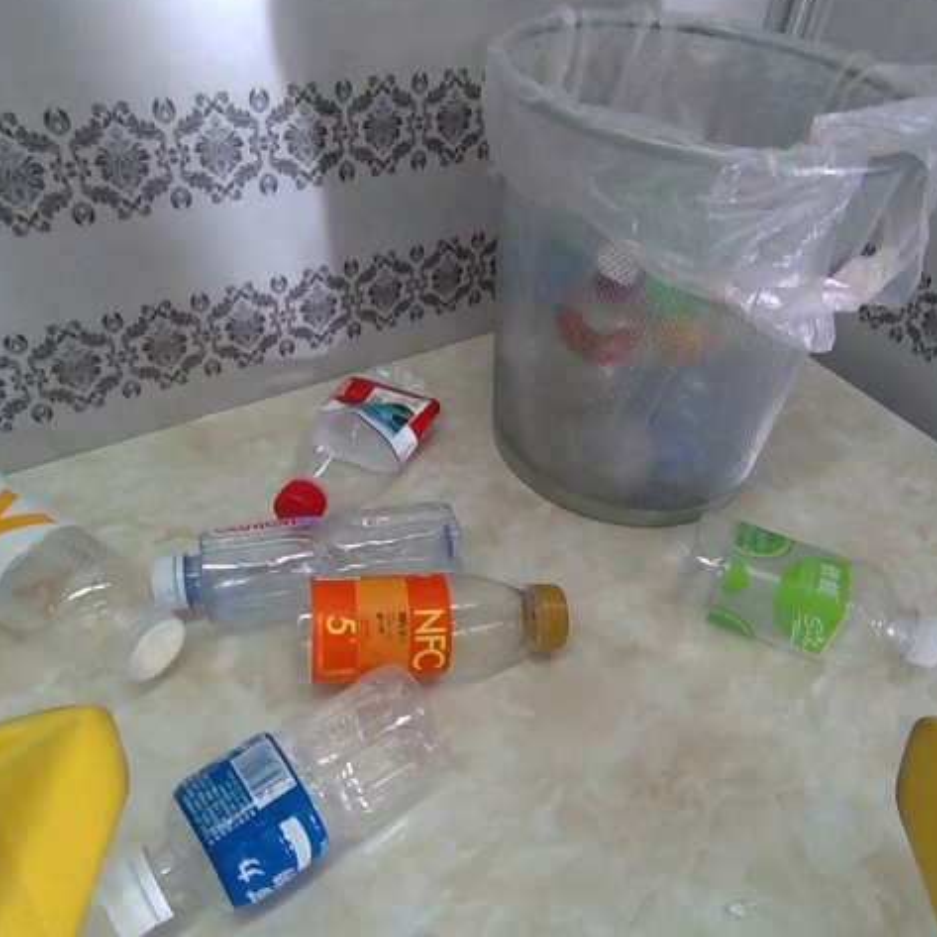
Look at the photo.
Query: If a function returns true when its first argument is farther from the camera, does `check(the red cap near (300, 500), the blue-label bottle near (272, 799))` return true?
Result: Yes
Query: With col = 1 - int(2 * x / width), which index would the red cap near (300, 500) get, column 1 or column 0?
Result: Column 1
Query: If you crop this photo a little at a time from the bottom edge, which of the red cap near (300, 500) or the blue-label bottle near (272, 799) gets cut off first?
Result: The blue-label bottle
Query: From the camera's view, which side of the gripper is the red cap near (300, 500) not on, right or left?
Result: Right
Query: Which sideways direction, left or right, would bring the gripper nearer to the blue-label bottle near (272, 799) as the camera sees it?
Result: Left
